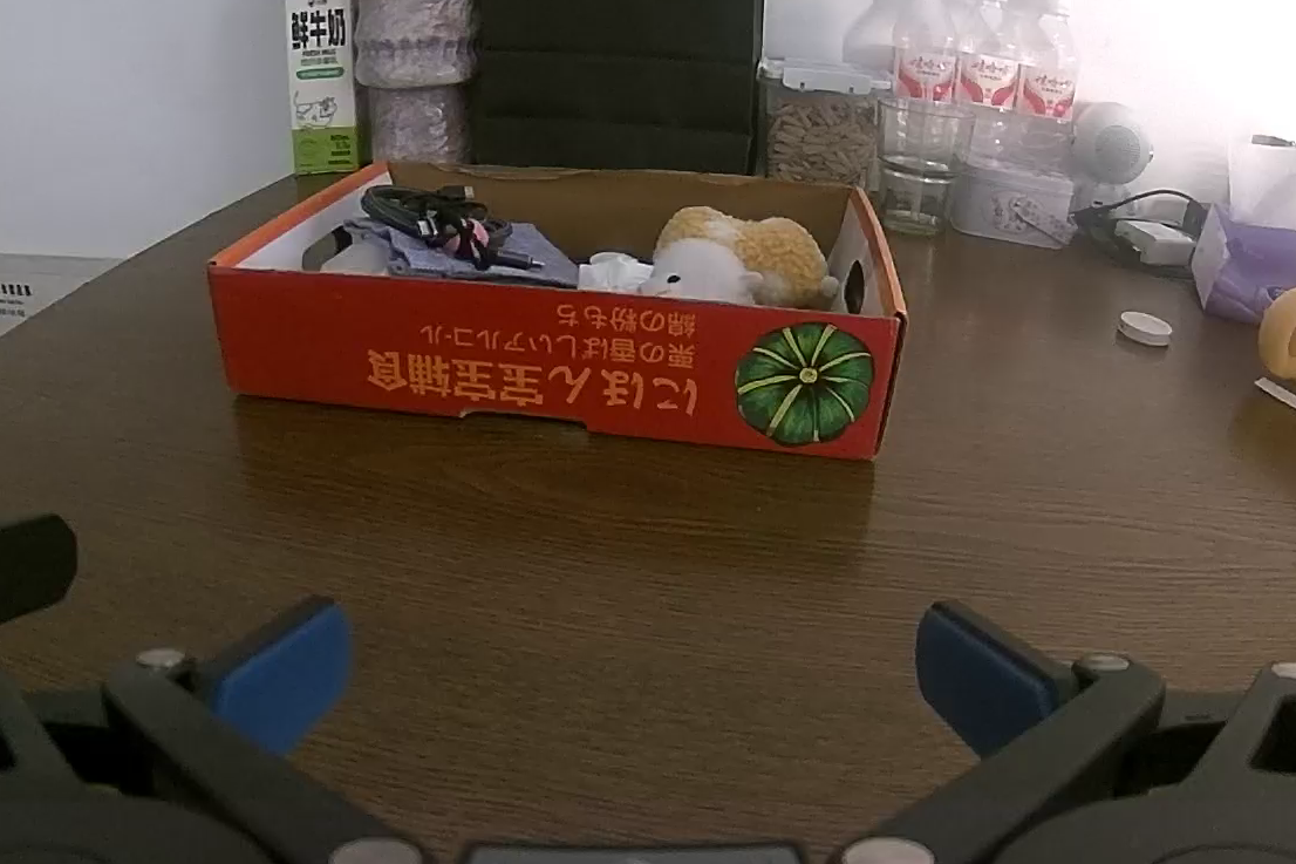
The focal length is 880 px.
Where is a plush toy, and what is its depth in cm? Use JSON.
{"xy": [689, 270], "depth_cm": 46.9}
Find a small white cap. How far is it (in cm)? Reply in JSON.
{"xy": [1145, 328], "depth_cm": 53.5}
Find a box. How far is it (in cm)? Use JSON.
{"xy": [631, 365], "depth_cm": 38.1}
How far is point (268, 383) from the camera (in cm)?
41.9
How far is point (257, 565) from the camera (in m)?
0.314
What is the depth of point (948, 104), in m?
0.753
